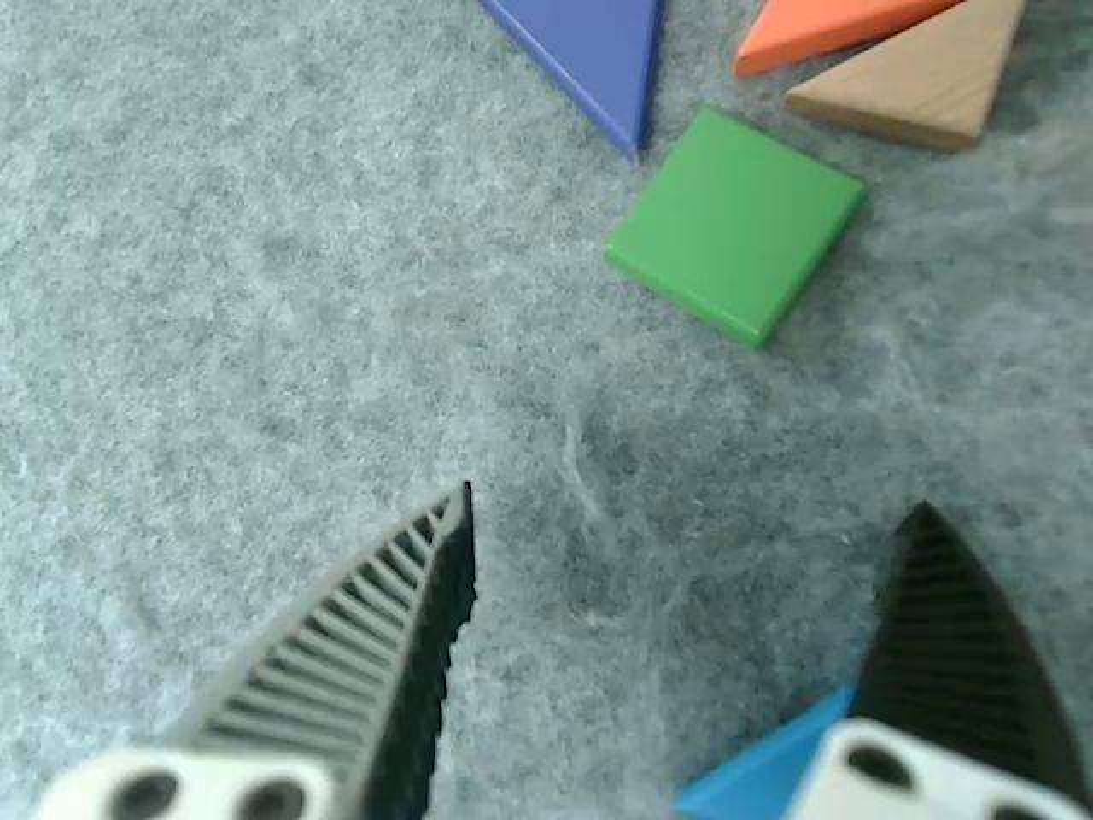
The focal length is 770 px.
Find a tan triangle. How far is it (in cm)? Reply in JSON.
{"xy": [924, 86], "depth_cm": 14.0}
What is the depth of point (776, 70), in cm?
15.6
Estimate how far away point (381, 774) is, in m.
0.076
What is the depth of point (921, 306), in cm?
14.2
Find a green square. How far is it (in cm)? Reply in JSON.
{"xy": [726, 234], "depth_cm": 14.3}
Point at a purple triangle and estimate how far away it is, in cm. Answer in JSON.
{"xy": [593, 43], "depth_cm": 15.7}
